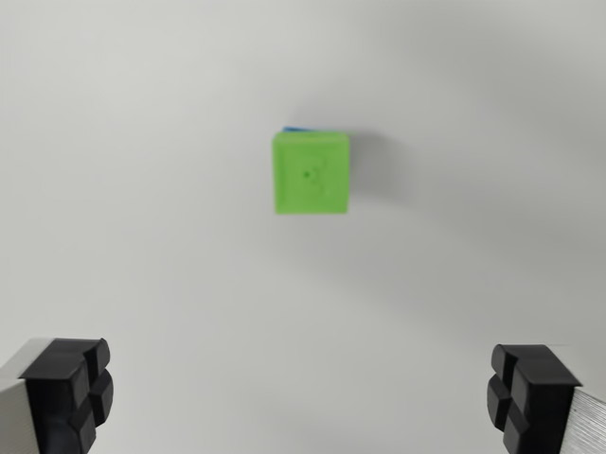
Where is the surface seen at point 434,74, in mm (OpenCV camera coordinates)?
(109, -137, 427)

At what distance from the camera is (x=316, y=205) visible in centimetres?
35.2

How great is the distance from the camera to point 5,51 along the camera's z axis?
0.426 metres

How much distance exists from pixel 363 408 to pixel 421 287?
0.152m

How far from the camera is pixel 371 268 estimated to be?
477mm

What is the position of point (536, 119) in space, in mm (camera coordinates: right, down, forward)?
(204, -99, 436)

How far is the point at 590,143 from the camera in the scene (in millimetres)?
441

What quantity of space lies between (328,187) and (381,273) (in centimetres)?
16.1

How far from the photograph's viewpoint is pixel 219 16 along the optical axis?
41.6cm

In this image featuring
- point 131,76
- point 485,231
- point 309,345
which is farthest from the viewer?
point 309,345

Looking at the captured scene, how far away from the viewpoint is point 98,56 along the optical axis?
427mm

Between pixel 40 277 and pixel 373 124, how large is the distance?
0.362 m

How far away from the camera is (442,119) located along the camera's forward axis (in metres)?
0.437

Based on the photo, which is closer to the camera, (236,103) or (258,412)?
(236,103)

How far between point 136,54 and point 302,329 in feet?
1.000

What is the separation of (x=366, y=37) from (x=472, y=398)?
0.383 m

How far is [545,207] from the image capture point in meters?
0.458

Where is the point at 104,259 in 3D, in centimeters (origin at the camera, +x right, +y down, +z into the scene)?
(-20.4, 3.1, 47.8)

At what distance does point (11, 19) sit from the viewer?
0.419m

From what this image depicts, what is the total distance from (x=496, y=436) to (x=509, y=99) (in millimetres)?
358

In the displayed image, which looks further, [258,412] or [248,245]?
[258,412]

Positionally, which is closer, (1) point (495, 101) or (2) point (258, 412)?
(1) point (495, 101)

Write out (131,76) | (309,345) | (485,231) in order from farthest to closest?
(309,345) > (485,231) > (131,76)
